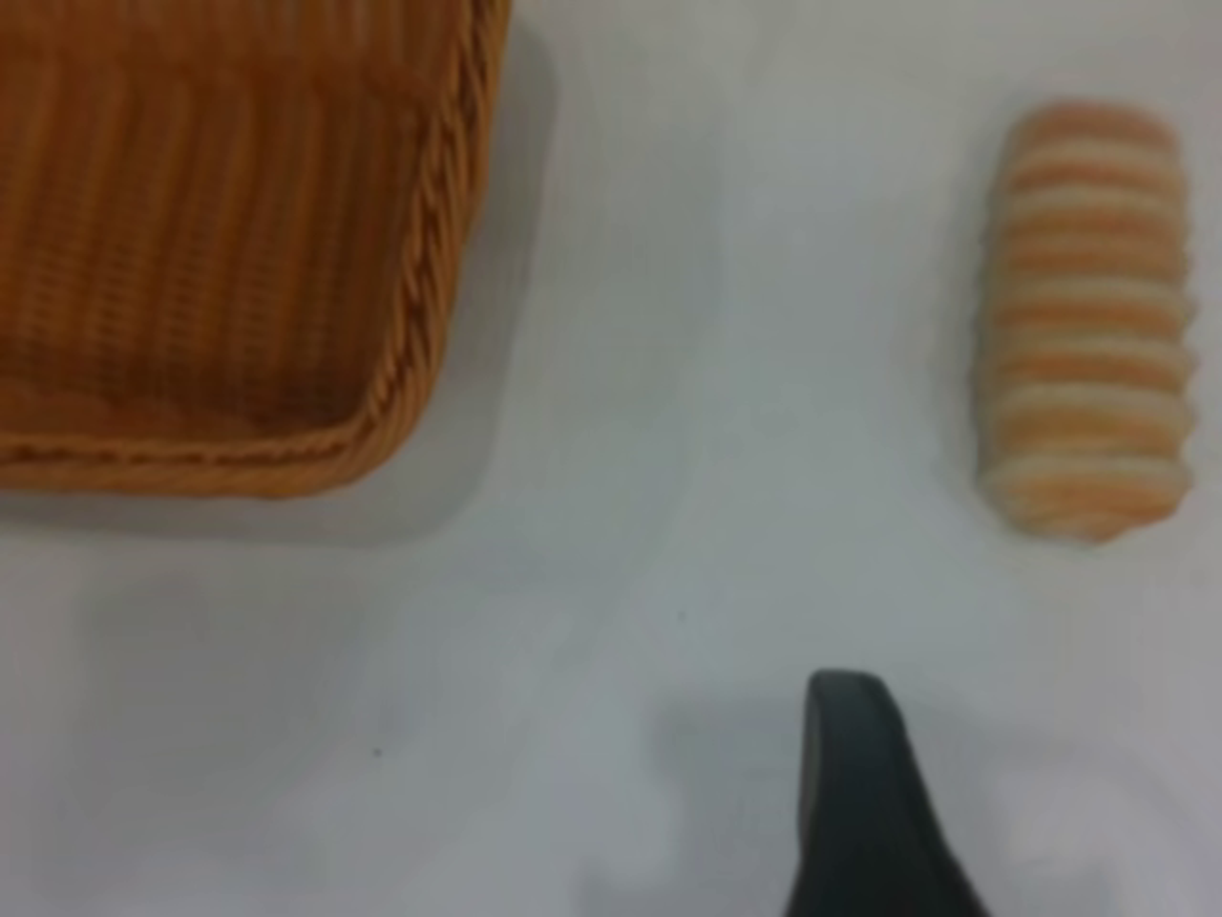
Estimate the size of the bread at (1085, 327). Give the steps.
Physical span ≈ 14.0 cm
Edge pixels: (1085, 104), (1085, 539)
Apparent span = 539 - 104 = 435 px
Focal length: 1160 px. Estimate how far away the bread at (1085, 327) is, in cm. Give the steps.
Distance from the camera = focal length · physical span / apparent span = 1160 · 14.0 / 435 = 37.3 cm
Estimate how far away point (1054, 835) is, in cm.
35.0
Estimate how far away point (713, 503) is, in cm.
37.5
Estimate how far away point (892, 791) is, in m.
0.099
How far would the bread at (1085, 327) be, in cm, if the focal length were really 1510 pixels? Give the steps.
Distance from the camera = focal length · physical span / apparent span = 1510 · 14.0 / 435 = 48.6 cm
